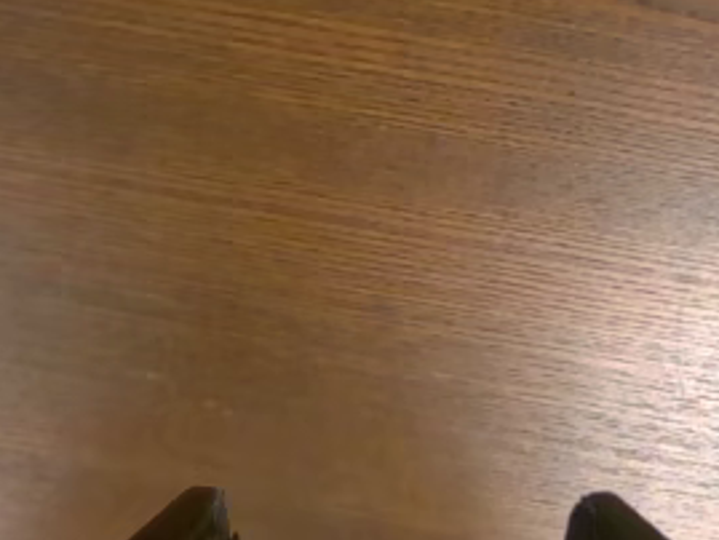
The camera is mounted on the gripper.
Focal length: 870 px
less depth (the surface at (94,426) vs the surface at (273,151)) ... The surface at (273,151)
less depth (the surface at (209,20) vs the surface at (530,506)) ... The surface at (209,20)
spatial distance the surface at (273,151) to the surface at (399,303) ... 5.8 centimeters
